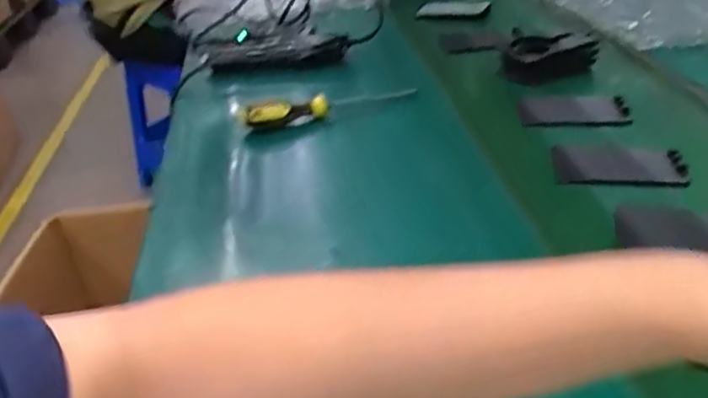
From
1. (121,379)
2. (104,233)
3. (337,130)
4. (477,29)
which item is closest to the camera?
(121,379)

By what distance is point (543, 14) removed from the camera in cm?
115.9

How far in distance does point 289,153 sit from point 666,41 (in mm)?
545

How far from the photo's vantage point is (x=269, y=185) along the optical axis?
84.3 centimetres

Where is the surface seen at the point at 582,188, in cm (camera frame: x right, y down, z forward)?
(22.8, -1.1, 65.0)

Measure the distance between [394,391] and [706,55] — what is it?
0.82 m

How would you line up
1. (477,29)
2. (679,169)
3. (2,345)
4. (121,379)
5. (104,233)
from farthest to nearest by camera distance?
(477,29)
(104,233)
(679,169)
(121,379)
(2,345)

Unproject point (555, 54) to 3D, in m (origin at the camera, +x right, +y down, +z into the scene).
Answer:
(0.260, -0.187, 0.841)

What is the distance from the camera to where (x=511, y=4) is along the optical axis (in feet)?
3.80

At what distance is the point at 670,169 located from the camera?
65.0cm

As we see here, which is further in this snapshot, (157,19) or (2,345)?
(157,19)

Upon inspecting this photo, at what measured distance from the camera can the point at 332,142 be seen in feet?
2.70

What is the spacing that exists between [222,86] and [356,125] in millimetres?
230

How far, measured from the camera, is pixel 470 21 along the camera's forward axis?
114.3cm

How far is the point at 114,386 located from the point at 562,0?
39.68 inches

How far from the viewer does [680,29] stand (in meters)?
0.92

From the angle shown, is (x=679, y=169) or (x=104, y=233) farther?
(x=104, y=233)

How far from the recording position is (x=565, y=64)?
2.772ft

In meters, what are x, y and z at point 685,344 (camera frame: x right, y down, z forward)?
(0.119, 0.052, 0.233)

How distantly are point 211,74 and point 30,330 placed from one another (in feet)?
2.37

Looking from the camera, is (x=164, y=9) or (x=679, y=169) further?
(x=164, y=9)

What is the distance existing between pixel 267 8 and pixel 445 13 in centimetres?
32.1

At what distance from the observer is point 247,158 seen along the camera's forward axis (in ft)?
2.60
